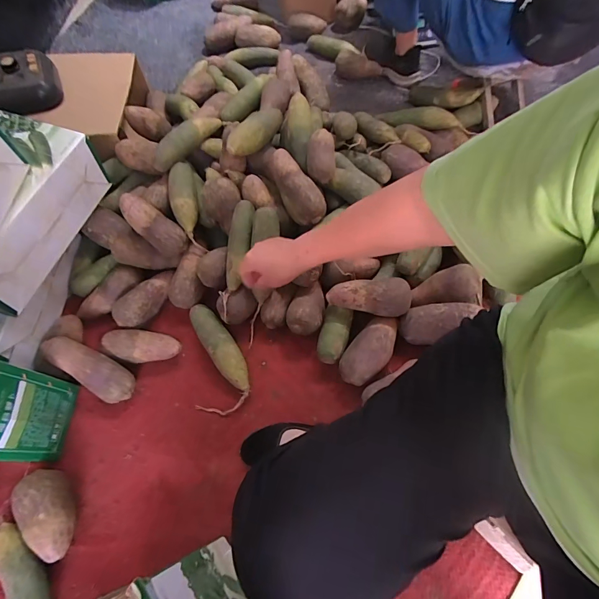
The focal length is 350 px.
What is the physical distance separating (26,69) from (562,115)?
1.14 m

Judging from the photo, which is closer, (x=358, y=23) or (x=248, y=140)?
(x=248, y=140)

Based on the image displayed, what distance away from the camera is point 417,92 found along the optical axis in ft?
3.55

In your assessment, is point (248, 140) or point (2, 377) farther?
point (248, 140)

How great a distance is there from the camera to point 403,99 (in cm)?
114.9

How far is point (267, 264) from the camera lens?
0.50 m

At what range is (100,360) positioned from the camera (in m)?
0.69

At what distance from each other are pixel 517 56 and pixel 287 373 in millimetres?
922

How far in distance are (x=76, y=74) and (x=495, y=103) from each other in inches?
48.67

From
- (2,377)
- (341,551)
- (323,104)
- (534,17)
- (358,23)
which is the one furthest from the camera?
(358,23)

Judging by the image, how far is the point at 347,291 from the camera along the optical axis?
0.69 metres

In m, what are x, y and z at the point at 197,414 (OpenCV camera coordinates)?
(-0.206, 0.232, 0.706)

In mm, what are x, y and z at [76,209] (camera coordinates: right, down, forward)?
(-457, -185, 717)

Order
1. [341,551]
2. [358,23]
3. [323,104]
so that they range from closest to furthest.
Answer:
[341,551], [323,104], [358,23]

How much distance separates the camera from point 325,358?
703 mm

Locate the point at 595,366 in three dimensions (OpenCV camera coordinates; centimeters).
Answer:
(17.4, 4.0, 20.6)

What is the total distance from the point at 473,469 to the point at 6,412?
635mm

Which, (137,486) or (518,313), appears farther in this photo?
(137,486)

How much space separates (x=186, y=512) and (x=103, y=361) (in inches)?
12.76

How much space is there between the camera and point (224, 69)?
44.71 inches

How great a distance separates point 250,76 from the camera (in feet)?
3.63

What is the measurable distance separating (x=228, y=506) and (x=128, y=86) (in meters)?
1.14

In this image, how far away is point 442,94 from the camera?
1048 millimetres
